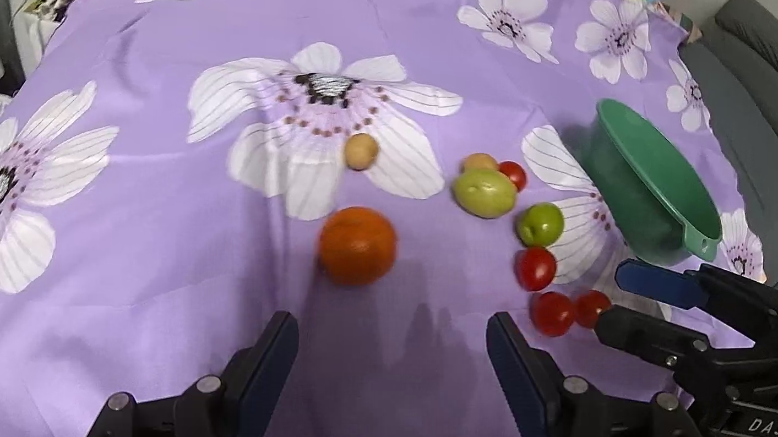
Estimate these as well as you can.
- Is the pixel column number of the red tomato near (x=553, y=312) higher than that of the image's centre column?
= yes
- Would you need to subtract from the purple flowered cloth near (x=146, y=202)'s x-coordinate to reach the centre's x?
= no
- Would the NumPy slice img[:, img.shape[1] // 2:] include the red tomato near (x=553, y=312)?
= yes
- If this photo were flipped upside down, would the green fruit near (x=485, y=192) appear below the red tomato near (x=553, y=312)?
= yes
- The green bowl near (x=663, y=210) should sit in the middle of the final image. Trimming is not allowed, only adding canvas: which side, right or left?
= right
